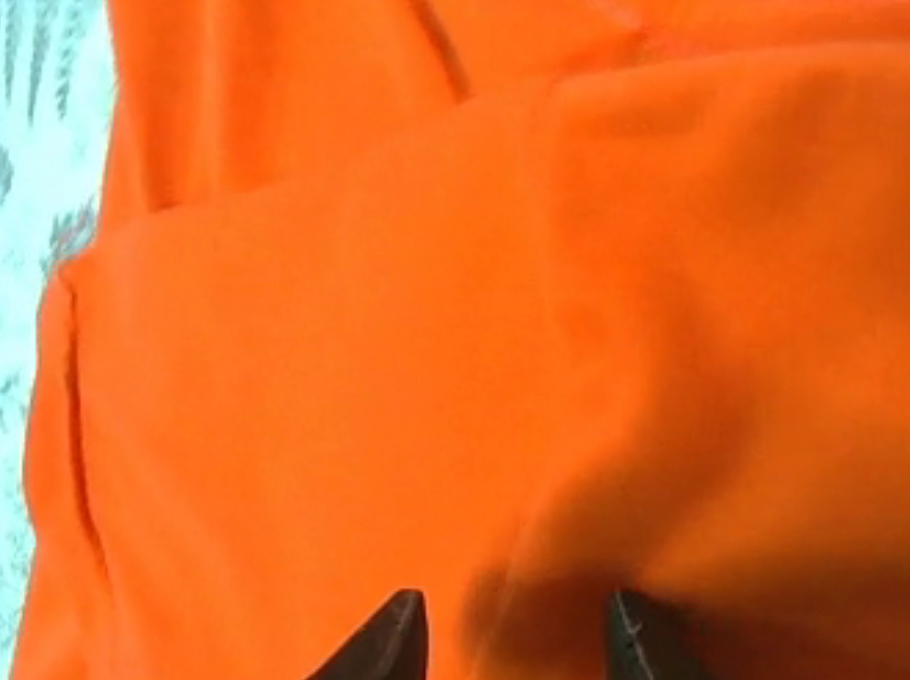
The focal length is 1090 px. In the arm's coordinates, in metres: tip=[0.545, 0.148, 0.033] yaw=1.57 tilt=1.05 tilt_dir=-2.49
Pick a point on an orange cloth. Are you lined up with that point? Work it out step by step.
Orange cloth: at (850, 239)
Going straight down, the gripper lands at: (554, 601)
Gap right in the image ~ 0.042 m
Gap up in the image ~ 0.048 m
Image right, in the arm's axes = (cos(yaw), sin(yaw)) = (cos(1.57), sin(1.57)) = (0.001, 1.000)
Image up, in the arm's axes = (-sin(yaw), cos(yaw)) = (-1.000, 0.001)
Move = gap right * image right + gap up * image up = 0.042 * (0.001, 1.000) + 0.048 * (-1.000, 0.001) = (-0.048, 0.042) m
Target = tip + move = (0.545, 0.148) + (-0.048, 0.042) = (0.497, 0.190) m
Length of the move = sqrt((-0.048)**2 + 0.042**2) = 0.064 m
Lined up (within 0.02 m)? 0.064 >= 0.02, so no
